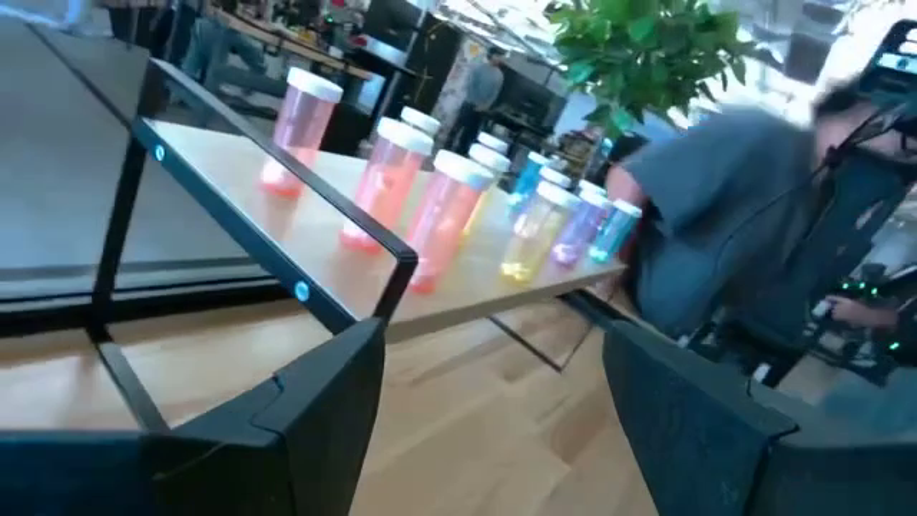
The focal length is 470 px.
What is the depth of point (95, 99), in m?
3.000
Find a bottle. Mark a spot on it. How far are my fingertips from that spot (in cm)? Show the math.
Where the fingertips would meet: pixel (504, 343), depth ~ 11.0 cm
Bottle: pixel (460, 179), depth ~ 19.2 cm
Ahead = object depth - fingertip depth = 19.2 - 11.0 = 8.2 cm
Right of the fingertips ~ -1.0 cm
Down from the fingertips ~ -5.3 cm
Distance = sqrt(ahead**2 + right**2 + down**2) = sqrt(8.2**2 + (-1.0)**2 + (-5.3)**2) = 9.8 cm
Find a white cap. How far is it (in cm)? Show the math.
Position in the image: (313, 85)
Edges: (289, 74), (341, 97)
Apparent size = sqrt((341 - 289)**2 + (97 - 74)**2) = 57 px
Physical size ~ 2.7 cm
Depth = focal length * physical size / apparent size = 470 * 2.7 / 57 = 22.3 cm
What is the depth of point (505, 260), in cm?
30.2
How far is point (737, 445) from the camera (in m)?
0.065
